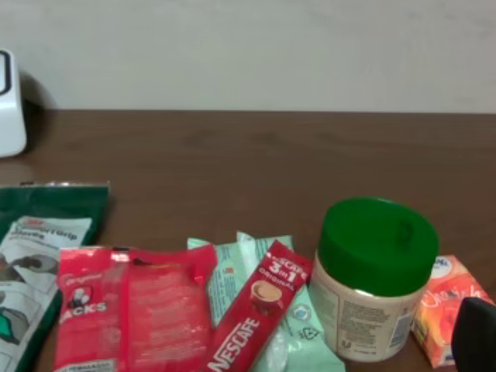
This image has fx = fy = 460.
To centre the jar by extending the frame, which side should I extend, right or left?
right
If this photo were printed mirror-reversed across a two-page spread, which page would the jar be on, left or right?
left
